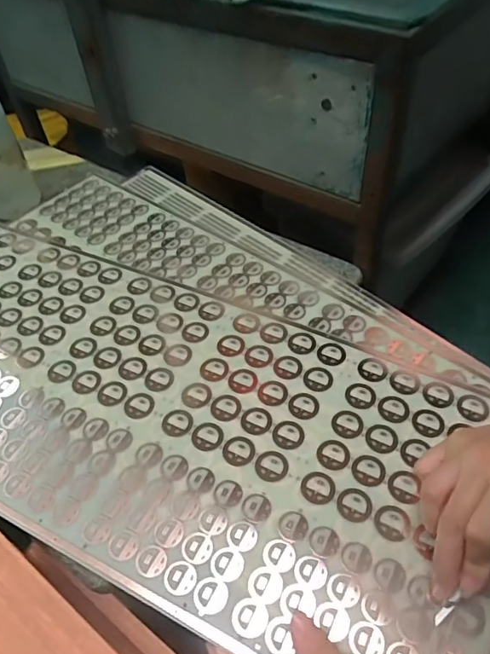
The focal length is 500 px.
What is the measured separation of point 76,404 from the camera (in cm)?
41.4

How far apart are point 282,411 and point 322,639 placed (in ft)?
0.534

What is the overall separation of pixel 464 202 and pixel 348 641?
2.796ft

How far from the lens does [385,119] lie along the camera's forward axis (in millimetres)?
453

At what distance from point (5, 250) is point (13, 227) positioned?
43 millimetres

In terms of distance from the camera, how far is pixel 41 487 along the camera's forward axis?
367 mm

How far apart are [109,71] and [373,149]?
336 millimetres

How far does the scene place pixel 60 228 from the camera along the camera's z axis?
1.908 ft

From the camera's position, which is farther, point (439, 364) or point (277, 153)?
point (277, 153)

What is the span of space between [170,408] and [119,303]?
13.7 cm

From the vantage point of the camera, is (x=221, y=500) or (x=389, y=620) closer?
(x=389, y=620)

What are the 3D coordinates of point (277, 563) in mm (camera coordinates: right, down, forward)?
(21, 157, 322)

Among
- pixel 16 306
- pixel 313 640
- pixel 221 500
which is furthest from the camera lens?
pixel 16 306

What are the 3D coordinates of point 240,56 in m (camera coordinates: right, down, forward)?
(-0.004, -0.258, 0.503)

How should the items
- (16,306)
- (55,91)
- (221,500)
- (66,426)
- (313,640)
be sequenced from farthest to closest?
(55,91) > (16,306) > (66,426) > (221,500) > (313,640)

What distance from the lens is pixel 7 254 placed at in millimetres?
555

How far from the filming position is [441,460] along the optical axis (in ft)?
1.120

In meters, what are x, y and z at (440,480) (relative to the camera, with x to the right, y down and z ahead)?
(0.128, 0.101, 0.320)

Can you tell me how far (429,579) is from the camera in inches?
12.37

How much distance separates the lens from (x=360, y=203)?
0.514m

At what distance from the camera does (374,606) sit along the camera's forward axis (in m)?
0.306

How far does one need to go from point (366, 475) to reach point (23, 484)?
0.840 ft

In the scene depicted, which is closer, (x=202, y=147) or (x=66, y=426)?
(x=66, y=426)
